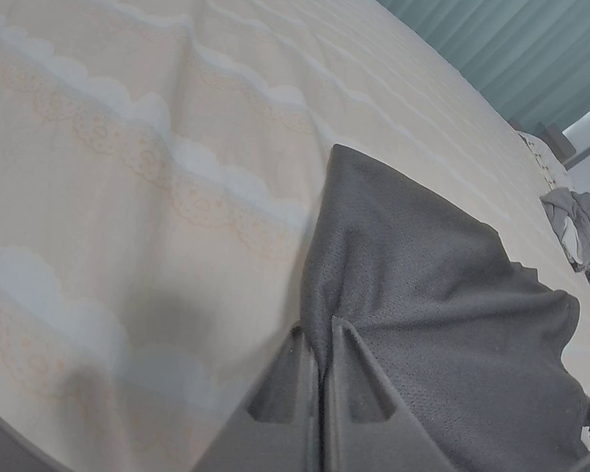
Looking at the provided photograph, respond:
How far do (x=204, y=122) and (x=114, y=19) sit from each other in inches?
4.11

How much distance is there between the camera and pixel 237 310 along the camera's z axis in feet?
0.293

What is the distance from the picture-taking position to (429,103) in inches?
12.13

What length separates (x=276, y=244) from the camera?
0.353ft

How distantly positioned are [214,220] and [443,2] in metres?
1.667

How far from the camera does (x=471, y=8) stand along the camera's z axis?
830mm

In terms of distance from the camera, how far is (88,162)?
0.078 m

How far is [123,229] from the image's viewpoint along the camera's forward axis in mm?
78

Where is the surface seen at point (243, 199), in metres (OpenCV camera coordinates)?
(-0.022, -0.015, 0.108)

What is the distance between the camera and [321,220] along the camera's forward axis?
0.389 ft

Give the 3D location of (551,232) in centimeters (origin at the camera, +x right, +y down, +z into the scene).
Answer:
(60.1, 2.0, 42.9)

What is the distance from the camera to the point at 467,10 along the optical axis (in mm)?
846

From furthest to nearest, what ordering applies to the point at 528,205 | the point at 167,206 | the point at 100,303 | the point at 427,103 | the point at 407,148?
the point at 528,205, the point at 427,103, the point at 407,148, the point at 167,206, the point at 100,303

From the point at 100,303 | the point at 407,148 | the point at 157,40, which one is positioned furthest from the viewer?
the point at 407,148

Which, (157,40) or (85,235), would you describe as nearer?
(85,235)

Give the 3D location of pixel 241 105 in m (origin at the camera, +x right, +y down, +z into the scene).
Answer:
(-0.031, -0.071, 0.128)

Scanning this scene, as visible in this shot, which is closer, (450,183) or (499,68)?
(450,183)

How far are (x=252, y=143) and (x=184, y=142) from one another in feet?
0.111

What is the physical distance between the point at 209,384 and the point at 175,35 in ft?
0.595

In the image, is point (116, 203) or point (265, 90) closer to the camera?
point (116, 203)

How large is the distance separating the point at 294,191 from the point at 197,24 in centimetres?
14.3

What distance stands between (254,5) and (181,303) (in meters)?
0.269

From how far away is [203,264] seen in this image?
90 mm
